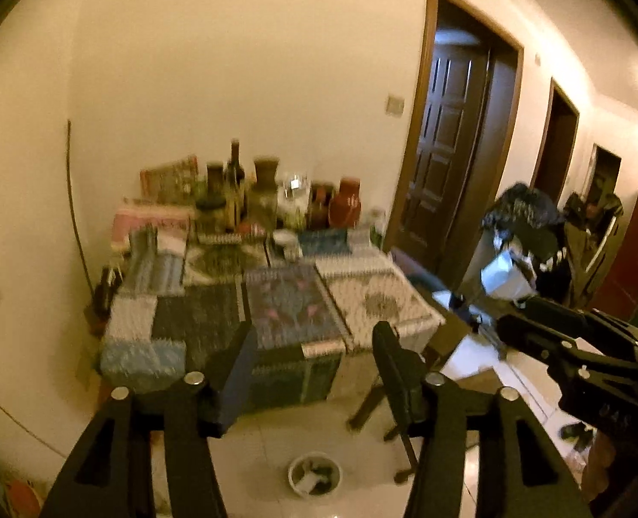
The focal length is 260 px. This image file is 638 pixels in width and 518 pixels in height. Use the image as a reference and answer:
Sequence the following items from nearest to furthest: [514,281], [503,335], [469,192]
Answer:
1. [503,335]
2. [514,281]
3. [469,192]

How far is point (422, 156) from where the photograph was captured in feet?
6.376

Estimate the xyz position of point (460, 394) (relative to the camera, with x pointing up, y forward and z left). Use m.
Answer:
(-0.046, 0.072, -0.048)

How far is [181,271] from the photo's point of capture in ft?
2.032

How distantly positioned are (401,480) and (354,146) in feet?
4.728

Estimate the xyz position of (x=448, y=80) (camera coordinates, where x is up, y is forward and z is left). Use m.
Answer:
(1.369, 1.493, -0.992)

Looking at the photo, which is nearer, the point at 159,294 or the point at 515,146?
the point at 159,294

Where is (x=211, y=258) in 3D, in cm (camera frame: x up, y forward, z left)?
(0.3, 68.7, 29.5)

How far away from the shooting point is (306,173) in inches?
42.25

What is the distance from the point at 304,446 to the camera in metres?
0.890

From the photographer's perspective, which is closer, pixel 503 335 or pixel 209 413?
pixel 209 413

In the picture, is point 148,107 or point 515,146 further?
point 515,146

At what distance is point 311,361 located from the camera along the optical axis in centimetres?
47.7

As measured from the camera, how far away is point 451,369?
129.1 centimetres

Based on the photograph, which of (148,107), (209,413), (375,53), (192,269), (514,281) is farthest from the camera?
(514,281)

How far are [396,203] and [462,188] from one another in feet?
2.667

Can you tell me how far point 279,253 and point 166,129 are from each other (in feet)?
2.149

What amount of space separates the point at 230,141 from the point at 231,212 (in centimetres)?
32.1

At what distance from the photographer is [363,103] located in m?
0.963

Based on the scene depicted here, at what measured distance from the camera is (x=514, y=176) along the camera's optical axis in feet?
4.792

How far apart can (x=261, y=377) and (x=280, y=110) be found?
906mm

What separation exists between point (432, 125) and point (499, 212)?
878 mm

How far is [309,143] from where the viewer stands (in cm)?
100.3
